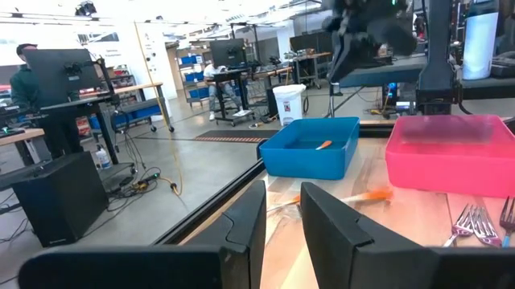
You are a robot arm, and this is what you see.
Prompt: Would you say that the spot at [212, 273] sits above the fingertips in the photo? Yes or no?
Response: no

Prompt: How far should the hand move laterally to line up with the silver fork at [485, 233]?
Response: 27.4 cm to the right

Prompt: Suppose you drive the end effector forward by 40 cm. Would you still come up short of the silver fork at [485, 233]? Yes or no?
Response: no

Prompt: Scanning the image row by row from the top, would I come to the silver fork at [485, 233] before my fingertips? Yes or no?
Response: no

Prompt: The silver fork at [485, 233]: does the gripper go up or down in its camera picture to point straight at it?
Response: down

